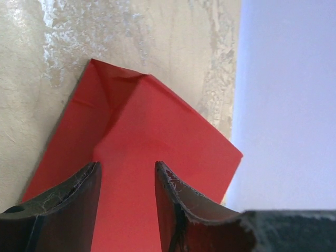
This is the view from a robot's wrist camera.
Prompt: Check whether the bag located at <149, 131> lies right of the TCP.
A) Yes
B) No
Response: A

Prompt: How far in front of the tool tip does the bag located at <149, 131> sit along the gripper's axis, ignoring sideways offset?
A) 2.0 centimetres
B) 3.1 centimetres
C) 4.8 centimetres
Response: C

